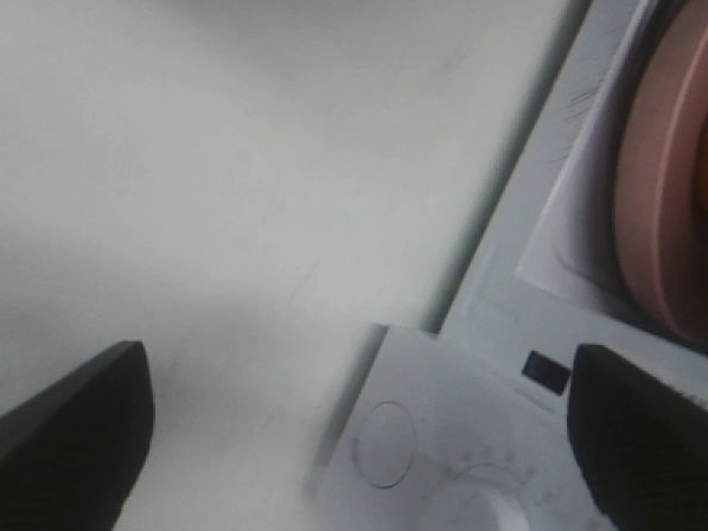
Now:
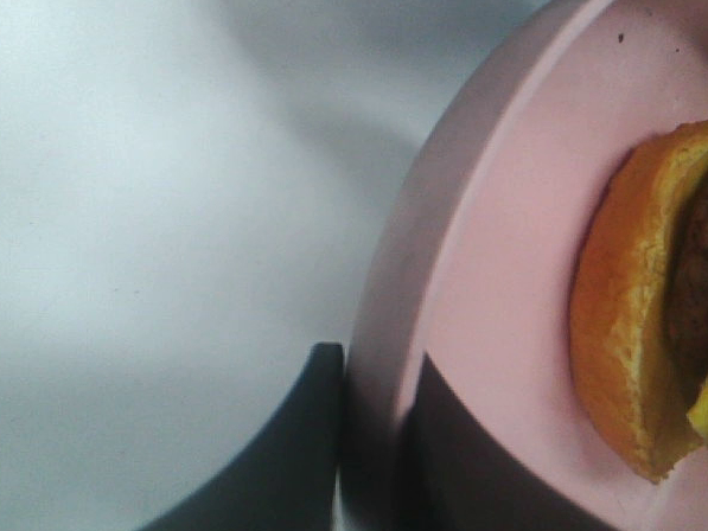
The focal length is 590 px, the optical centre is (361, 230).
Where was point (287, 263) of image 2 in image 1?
[172, 185]
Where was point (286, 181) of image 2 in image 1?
[158, 86]
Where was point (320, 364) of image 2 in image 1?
on the gripper
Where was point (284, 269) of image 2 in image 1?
[167, 192]
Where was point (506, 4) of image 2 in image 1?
out of view
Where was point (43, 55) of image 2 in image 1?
out of view
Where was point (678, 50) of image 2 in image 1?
out of view
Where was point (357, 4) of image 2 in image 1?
out of view
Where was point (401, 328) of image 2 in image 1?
moved
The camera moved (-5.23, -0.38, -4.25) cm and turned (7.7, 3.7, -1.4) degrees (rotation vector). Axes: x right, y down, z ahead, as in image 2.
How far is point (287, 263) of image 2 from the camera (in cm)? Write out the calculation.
In image 1: (172, 185)
Lens distortion: small
Without the rotation = (172, 185) rotated by (-7.7, -3.7, 1.4) degrees = (130, 259)
Parallax in x = 130 - 287 = -157 px
Pixels from centre = 130 - 361 = -231 px
Depth = (focal length * move right - pixels from centre * move ahead) / parallax = (590 * (-5.23) - (-231) * (-4.25)) / (-157) = (-3085.7 - 981.75) / (-157) = -4067.45 / (-157) = 25.9 cm
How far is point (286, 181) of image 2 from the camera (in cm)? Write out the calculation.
In image 1: (158, 86)
Lens distortion: small
Without the rotation = (158, 86) rotated by (-7.7, -3.7, 1.4) degrees = (122, 160)
Parallax in x = 122 - 286 = -164 px
Pixels from centre = 122 - 361 = -239 px
Depth = (focal length * move right - pixels from centre * move ahead) / parallax = (590 * (-5.23) - (-239) * (-4.25)) / (-164) = (-3085.7 - 1015.75) / (-164) = -4101.45 / (-164) = 25.0 cm
